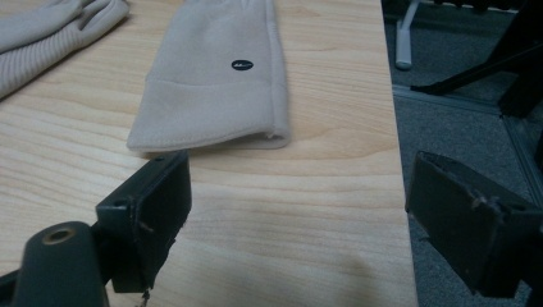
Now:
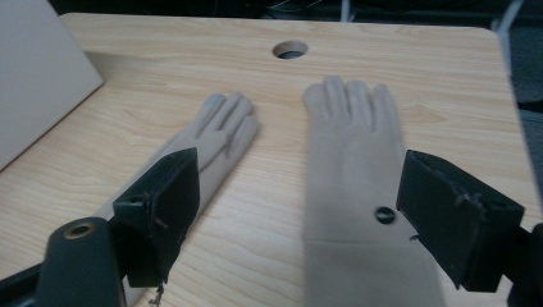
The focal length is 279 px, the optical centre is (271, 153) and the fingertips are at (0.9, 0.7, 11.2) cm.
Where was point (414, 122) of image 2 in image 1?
[292, 16]
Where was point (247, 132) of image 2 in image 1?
[112, 12]
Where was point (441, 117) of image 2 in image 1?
[317, 13]
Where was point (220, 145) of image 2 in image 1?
[71, 11]
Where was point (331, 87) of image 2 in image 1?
out of view
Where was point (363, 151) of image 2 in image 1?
[231, 23]
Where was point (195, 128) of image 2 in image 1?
[48, 3]
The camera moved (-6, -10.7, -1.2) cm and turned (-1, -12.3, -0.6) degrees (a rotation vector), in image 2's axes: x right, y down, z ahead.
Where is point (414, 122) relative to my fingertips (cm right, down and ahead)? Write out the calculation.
In image 1: (292, 16)
Lens distortion: small
With the camera's turn undone = (292, 16) rotated by (1, 12.3, 0.6) degrees = (356, 5)
Parallax in y = 5 - 122 = -117 px
Pixels from centre = 5 - 153 = -148 px
Depth = (focal length × move down - pixels from centre × move ahead) / parallax = (279 × (-10.7) - (-148) × (-1.2)) / (-117) = (-2985.3 - 177.6) / (-117) = -3162.9 / (-117) = 27.0 cm
Right of the camera = (x - centre x) × depth / focal length = (414 - 271) × 27.0 / 279 = 13.8 cm
Down from the camera = (y - centre y) × depth / focal length = (122 - 153) × 27.0 / 279 = -3.0 cm
From the fingertips = (right, down, depth) - fingertips = (13.8, -3.0, 27.0) - (0.9, 0.7, 11.2) = (12.9, -3.7, 15.8) cm
Is that point where the fingertips would close? no
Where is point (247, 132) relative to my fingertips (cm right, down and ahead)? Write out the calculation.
In image 1: (112, 12)
Lens distortion: small
With the camera's turn undone = (112, 12) rotated by (1, 12.3, 0.6) degrees = (184, 18)
Parallax in y = 18 - 132 = -114 px
Pixels from centre = 18 - 153 = -135 px
Depth = (focal length × move down - pixels from centre × move ahead) / parallax = (279 × (-10.7) - (-135) × (-1.2)) / (-114) = (-2985.3 - 162) / (-114) = -3147.3 / (-114) = 27.6 cm
Right of the camera = (x - centre x) × depth / focal length = (247 - 271) × 27.6 / 279 = -2.4 cm
Down from the camera = (y - centre y) × depth / focal length = (132 - 153) × 27.6 / 279 = -2.1 cm
From the fingertips = (right, down, depth) - fingertips = (-2.4, -2.1, 27.6) - (0.9, 0.7, 11.2) = (-3.3, -2.8, 16.4) cm
Is that point where the fingertips would close? no
